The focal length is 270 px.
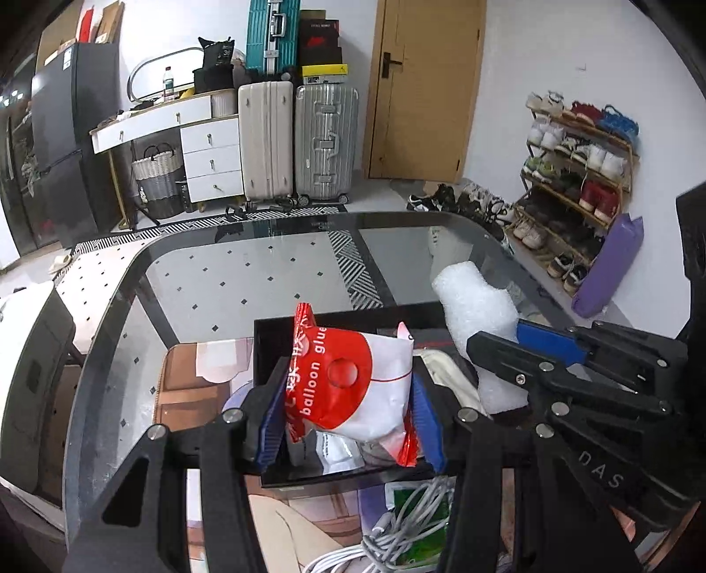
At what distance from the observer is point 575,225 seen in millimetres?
1068

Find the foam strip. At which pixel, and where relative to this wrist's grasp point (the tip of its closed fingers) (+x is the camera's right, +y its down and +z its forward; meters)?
(477, 321), offset (0.070, -0.019, 0.008)

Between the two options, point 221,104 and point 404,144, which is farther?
point 404,144

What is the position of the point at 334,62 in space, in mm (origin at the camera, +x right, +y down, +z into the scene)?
(-96, -1306, 1118)

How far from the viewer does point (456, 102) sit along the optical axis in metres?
1.693

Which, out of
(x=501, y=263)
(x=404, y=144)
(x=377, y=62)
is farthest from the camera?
(x=404, y=144)

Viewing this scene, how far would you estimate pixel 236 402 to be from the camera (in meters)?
0.207

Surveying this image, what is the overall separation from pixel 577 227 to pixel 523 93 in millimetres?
1073

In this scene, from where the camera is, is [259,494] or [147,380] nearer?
[259,494]

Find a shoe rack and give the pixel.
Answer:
[573, 185]

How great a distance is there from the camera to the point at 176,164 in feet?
4.092

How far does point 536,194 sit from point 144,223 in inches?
99.28

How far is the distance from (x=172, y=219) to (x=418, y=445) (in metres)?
1.845

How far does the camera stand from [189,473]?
0.150 metres

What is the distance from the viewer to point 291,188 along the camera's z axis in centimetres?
149.5

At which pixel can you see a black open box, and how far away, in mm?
(282, 334), 197 mm

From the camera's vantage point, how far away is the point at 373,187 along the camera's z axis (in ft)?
6.193

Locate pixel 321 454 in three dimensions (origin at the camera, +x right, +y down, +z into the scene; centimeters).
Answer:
(-2.1, 11.3, 16.6)

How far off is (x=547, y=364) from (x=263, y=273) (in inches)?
14.74

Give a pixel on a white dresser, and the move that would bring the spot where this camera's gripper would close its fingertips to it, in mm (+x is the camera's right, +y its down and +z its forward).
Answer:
[207, 146], offset (-798, -849, 1057)

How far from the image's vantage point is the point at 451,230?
54.2 centimetres

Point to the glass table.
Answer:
(247,273)

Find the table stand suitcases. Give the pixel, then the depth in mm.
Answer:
[300,141], 1309 mm
